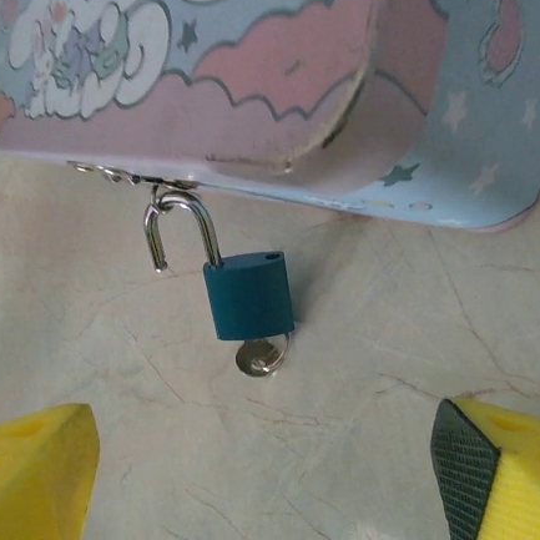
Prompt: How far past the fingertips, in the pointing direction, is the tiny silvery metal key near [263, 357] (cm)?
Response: Close to 6.1 centimetres.

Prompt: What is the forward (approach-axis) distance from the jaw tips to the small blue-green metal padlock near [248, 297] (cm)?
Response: 5.2 centimetres or so.

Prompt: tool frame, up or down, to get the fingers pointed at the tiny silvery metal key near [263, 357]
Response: Shift down.

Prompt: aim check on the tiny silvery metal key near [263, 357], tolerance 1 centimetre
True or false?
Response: false

